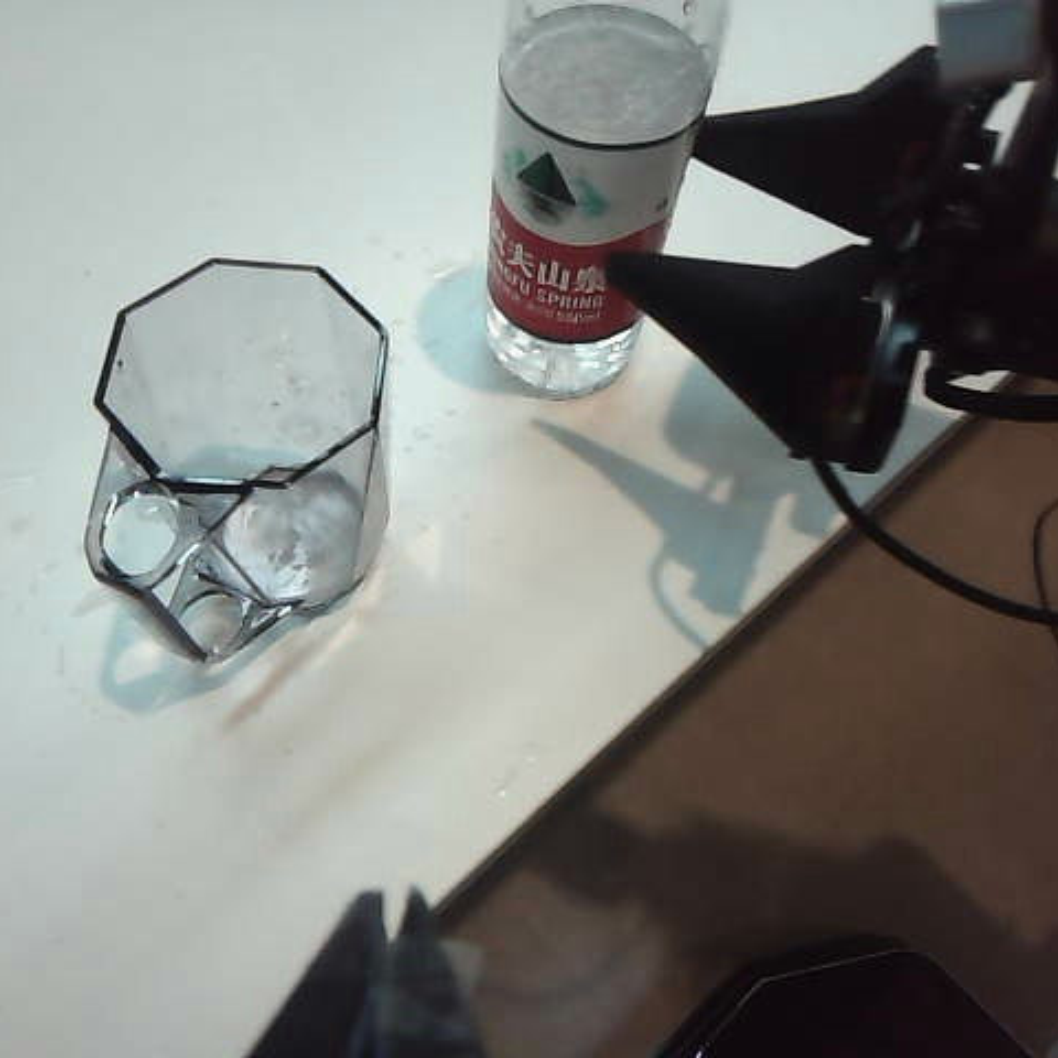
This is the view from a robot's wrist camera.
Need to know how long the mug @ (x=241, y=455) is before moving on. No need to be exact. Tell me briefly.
Around 13 cm, longest side.
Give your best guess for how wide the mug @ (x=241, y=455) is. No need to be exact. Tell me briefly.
That'd be about 8 cm.
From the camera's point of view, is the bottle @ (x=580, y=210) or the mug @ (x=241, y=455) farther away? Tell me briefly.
The more distant is the mug.
